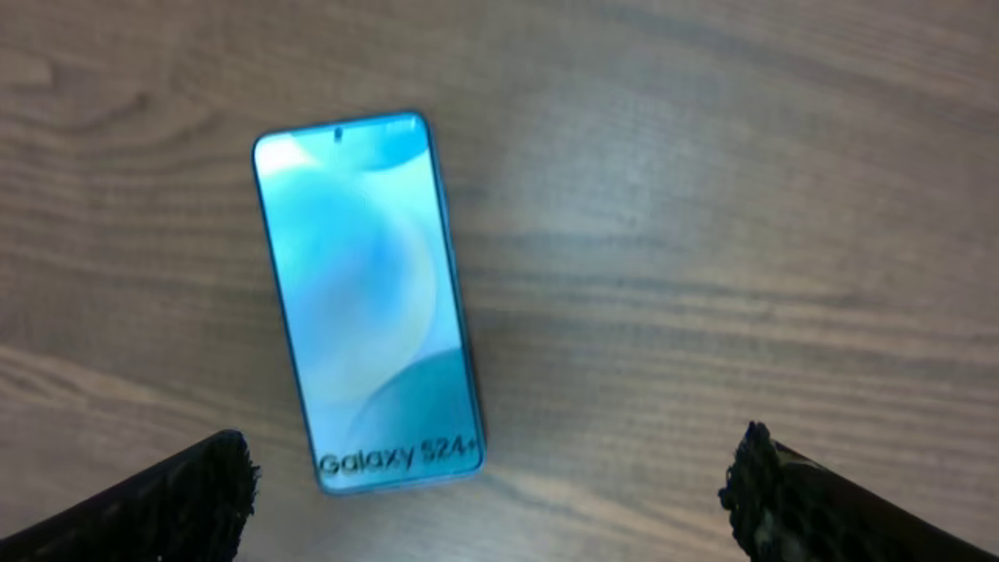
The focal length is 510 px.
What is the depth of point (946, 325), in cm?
23.2
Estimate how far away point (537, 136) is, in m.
0.22
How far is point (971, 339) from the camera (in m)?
0.23
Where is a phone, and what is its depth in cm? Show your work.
Pixel: (348, 174)
Edge pixels: (339, 122), (403, 486)
Span in the image = sqrt((403 - 339)^2 + (486 - 122)^2) = 370 px
Actual span ≈ 15.8 cm
Distance from the camera = focal length * actual span / span in the image = 510 * 15.8 / 370 = 21.8 cm
